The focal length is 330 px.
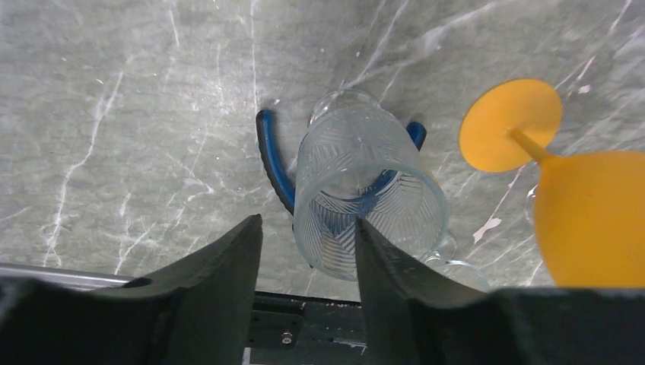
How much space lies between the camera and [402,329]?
7.5 cm

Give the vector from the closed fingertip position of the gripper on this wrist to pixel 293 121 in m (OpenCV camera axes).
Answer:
(-0.014, -0.063, 0.085)

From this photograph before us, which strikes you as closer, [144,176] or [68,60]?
[68,60]

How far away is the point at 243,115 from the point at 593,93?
25.0cm

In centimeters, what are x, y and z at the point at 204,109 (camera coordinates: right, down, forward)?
(-8.1, -5.2, 22.7)

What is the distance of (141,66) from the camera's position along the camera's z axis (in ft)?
0.687

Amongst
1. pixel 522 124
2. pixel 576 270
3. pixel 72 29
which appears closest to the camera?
pixel 576 270

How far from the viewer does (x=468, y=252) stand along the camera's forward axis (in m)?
0.317

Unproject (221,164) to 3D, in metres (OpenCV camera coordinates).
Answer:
(-0.077, -0.015, 0.252)

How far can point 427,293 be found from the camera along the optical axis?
0.220 ft

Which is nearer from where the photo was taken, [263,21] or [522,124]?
[263,21]

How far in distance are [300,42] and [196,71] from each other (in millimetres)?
70

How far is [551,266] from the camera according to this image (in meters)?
0.154

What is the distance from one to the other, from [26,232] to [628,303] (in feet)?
1.253

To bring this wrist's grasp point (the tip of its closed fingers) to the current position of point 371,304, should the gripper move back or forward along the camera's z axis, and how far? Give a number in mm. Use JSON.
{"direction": "back", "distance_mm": 32}

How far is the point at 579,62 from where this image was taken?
22.0 cm

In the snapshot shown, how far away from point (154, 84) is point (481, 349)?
23.4cm

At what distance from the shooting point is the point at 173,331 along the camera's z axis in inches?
2.61

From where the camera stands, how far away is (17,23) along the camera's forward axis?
19.4 centimetres

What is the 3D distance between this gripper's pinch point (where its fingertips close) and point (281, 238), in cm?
15.4

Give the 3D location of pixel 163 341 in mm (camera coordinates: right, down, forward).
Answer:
(-30, 30, 62)

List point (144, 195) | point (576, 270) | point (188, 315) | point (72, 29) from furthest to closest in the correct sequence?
1. point (144, 195)
2. point (72, 29)
3. point (576, 270)
4. point (188, 315)

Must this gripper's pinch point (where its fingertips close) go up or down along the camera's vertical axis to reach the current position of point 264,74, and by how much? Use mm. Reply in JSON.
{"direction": "up", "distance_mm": 90}

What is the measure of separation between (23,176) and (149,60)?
0.147m

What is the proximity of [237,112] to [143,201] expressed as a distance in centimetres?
11.5

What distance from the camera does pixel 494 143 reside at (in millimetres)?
250

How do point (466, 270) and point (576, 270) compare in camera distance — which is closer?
point (576, 270)
